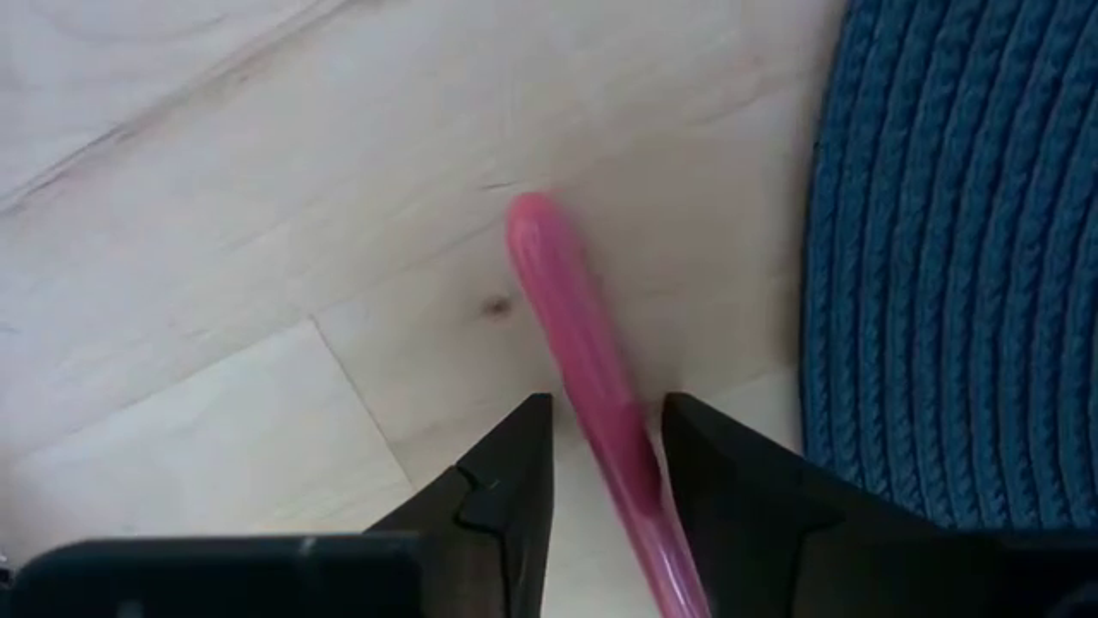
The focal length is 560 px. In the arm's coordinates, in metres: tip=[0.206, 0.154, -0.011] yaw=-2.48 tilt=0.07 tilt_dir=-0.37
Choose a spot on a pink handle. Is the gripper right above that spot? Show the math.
Pink handle: pixel (584, 351)
Spot straight below the gripper: (605, 411)
Offset right in the image ≈ -0.004 m
Offset up in the image ≈ 0.014 m
Image right, in the arm's axes = (cos(yaw), sin(yaw)) = (cos(-2.48), sin(-2.48)) = (-0.789, -0.614)
Image up, in the arm's axes = (-sin(yaw), cos(yaw)) = (0.614, -0.789)
Move = offset right × image right + offset up × image up = -0.004 × (-0.789, -0.614) + 0.014 × (0.614, -0.789) = (0.012, -0.009) m
Goal = tip + move = (0.206, 0.154) + (0.012, -0.009) = (0.218, 0.145) m
Length of the move = √(0.012² + (-0.009)²) = 0.015 m
Lined up (within 0.02 m)? 0.015 < 0.02, so yes
